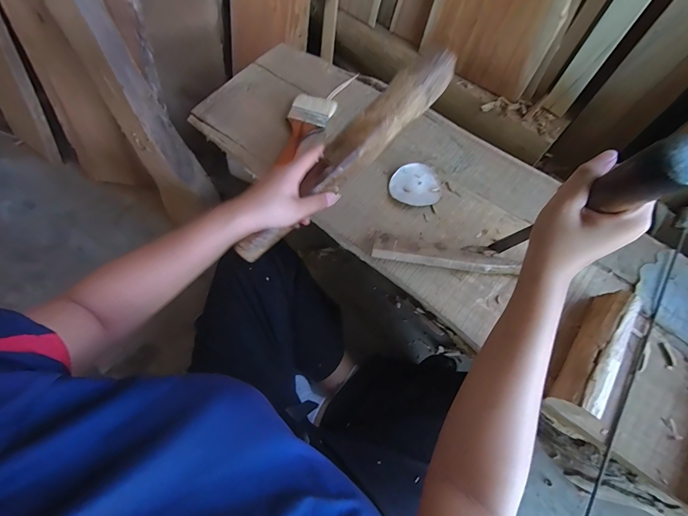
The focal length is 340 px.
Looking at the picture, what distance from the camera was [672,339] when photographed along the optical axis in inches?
18.44

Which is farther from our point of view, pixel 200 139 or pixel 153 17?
pixel 200 139

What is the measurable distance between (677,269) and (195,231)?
66.8 centimetres

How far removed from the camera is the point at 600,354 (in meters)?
0.408

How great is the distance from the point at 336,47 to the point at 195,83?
0.363 meters

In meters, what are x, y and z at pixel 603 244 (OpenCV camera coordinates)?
(0.214, -0.012, 0.279)

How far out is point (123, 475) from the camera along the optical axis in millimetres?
172

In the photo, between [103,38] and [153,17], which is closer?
[103,38]

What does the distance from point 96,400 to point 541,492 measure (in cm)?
81.3

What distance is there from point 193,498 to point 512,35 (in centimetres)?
84.8

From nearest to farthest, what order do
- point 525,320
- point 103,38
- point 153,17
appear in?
point 525,320, point 103,38, point 153,17

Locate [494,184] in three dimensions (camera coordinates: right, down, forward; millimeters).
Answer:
(252, -124, 564)

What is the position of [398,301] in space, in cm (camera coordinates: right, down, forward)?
(13.3, 10.5, 81.7)

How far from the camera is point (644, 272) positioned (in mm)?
501

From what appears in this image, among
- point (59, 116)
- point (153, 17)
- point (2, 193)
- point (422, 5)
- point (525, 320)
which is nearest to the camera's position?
point (525, 320)

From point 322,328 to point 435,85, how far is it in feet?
1.493

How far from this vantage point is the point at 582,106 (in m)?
0.696

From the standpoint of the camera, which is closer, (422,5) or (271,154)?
(271,154)

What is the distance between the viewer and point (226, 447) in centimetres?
23.4

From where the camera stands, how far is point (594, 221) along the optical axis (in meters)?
0.276

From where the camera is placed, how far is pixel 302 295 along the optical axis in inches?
25.43

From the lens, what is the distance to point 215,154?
96.8 centimetres

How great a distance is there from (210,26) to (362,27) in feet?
1.172
